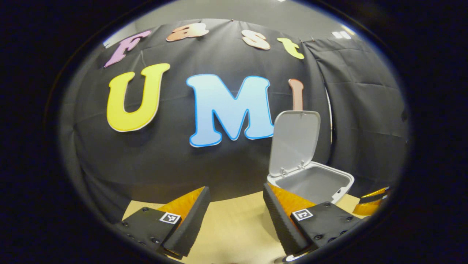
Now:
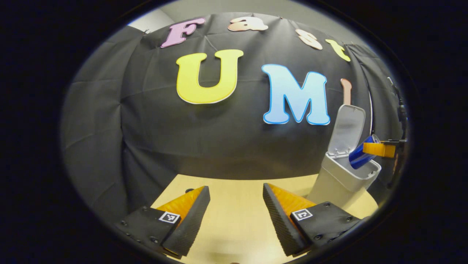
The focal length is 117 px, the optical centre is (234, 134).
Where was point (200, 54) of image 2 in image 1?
[129, 73]
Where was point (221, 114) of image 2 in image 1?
[147, 140]
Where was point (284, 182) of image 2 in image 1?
[236, 203]
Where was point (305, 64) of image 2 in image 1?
[243, 68]
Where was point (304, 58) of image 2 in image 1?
[242, 61]
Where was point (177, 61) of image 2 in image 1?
[110, 84]
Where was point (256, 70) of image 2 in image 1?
[182, 84]
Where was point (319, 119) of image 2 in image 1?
[260, 132]
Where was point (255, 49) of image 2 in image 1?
[184, 60]
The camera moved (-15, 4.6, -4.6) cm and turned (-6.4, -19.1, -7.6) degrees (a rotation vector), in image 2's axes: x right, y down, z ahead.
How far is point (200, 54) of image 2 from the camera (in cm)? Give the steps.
In image 1: (129, 73)
Lens distortion: too large to triangulate
Estimated depth ~ 45.7 cm
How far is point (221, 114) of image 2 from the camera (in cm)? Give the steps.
In image 1: (147, 140)
Lens distortion: too large to triangulate
Estimated depth ~ 53.0 cm
